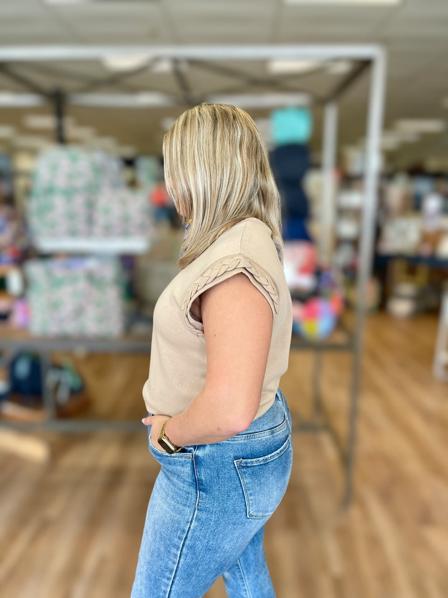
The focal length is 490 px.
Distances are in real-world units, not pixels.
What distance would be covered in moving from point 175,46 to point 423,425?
280 centimetres

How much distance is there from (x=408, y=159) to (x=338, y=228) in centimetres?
980

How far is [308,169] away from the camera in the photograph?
2373 mm

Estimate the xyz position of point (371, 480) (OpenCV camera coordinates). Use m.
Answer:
(0.80, 0.98, 2.63)

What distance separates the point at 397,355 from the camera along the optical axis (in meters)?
4.98

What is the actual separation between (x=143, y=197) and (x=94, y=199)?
22 cm

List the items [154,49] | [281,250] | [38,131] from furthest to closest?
[38,131] > [154,49] > [281,250]

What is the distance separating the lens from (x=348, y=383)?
4.14 m

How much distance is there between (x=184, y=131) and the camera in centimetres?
71

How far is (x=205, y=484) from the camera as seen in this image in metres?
0.82

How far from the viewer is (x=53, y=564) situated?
6.47 ft

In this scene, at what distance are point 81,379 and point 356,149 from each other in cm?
1310

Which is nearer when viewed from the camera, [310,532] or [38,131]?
[310,532]

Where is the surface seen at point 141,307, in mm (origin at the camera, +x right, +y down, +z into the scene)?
(-478, 49, 2816)

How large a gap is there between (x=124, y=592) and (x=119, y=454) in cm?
109

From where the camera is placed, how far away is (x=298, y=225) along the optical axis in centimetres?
244

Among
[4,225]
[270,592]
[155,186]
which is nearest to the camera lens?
[270,592]

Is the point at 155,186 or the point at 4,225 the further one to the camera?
the point at 155,186

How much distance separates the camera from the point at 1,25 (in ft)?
15.4

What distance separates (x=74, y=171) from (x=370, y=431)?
243 centimetres

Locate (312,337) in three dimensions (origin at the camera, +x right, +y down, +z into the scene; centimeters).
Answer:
(41, 18, 227)

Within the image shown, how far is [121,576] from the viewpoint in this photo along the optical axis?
6.25 feet

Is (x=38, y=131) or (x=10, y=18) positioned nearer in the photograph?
(x=10, y=18)
